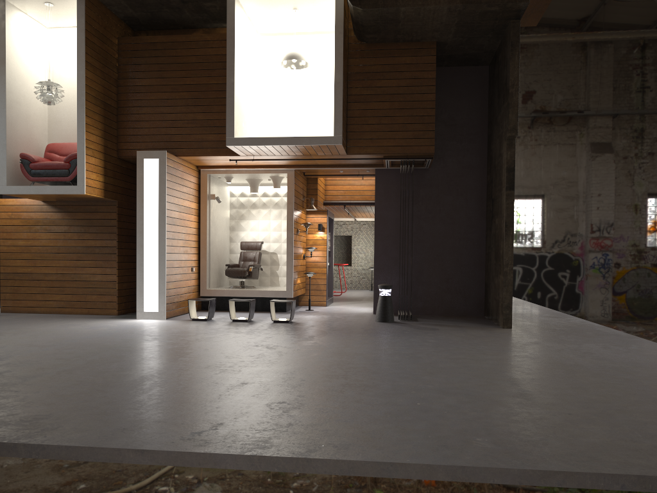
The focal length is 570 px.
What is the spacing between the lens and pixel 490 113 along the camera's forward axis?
1120 cm

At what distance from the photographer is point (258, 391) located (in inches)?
193

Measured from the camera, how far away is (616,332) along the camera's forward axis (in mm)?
9221

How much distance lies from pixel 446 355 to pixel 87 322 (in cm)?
635

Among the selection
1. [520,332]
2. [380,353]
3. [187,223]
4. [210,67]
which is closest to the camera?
[380,353]

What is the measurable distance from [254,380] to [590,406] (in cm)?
291

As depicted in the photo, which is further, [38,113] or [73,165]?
[38,113]

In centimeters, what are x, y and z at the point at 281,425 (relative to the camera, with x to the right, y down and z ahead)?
(-32, 104, 392)

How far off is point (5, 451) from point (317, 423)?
198cm

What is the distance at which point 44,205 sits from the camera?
1117cm

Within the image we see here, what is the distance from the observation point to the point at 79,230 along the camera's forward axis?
36.4 ft

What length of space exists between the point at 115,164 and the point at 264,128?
297 centimetres

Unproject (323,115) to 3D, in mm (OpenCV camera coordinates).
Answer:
(-95, -3163, 11259)

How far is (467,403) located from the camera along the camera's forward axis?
15.1 ft

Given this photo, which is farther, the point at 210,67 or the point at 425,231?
the point at 425,231

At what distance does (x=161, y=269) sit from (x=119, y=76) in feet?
12.7

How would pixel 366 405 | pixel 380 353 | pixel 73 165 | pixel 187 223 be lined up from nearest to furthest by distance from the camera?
1. pixel 366 405
2. pixel 380 353
3. pixel 73 165
4. pixel 187 223

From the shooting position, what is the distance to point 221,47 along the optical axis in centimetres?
1066

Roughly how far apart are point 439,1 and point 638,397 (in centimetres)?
666

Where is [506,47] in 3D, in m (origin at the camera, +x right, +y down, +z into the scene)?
(3.02, -3.86, 9.64)

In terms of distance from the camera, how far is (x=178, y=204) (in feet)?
36.0

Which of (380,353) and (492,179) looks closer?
(380,353)

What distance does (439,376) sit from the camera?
5633 mm
